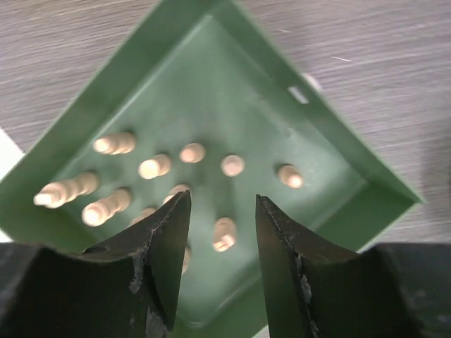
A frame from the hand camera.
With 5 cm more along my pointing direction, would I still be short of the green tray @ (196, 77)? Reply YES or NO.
YES

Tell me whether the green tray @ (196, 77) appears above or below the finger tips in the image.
above

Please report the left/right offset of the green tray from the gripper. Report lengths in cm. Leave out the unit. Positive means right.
-2

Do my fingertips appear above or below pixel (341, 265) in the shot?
above

